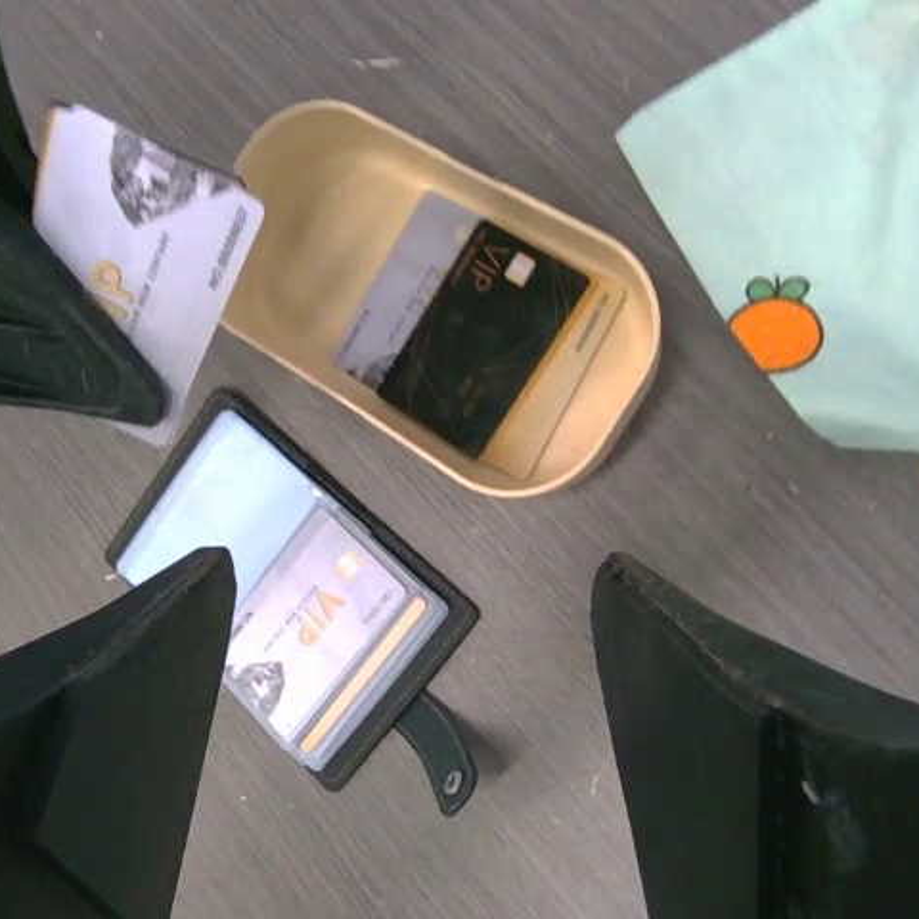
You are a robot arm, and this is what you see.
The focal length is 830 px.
Gripper pointing at the dark credit card with under 4cm of offset from its axis? Write 1 for yes and 0 for no.

0

What's the sideways correction so the jaws line up with the tan tray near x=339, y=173 (centimeters)? Answer in a sentence.

Measured sideways from the fingers, the position of the tan tray is 3.3cm left.

